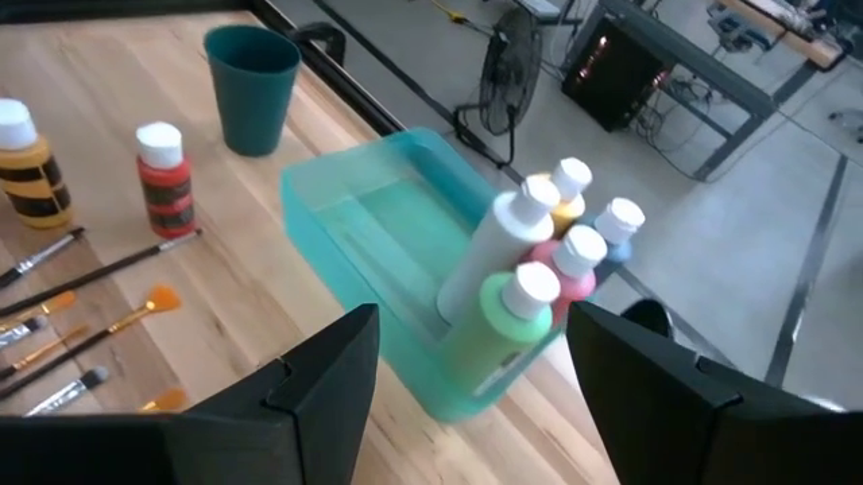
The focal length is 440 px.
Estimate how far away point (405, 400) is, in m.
0.349
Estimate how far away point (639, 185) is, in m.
2.469
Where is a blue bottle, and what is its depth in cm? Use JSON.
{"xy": [618, 222], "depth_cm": 31.6}
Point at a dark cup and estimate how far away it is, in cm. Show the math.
Position in the image: (252, 55)
Edges: (252, 26), (252, 155)
Span in the image = 155 - 26 = 129 px
Actual span ≈ 12.3 cm
Distance = focal length * actual span / span in the image = 440 * 12.3 / 129 = 42.0 cm
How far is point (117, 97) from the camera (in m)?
0.445
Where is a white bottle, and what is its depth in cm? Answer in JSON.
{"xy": [517, 227], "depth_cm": 31.2}
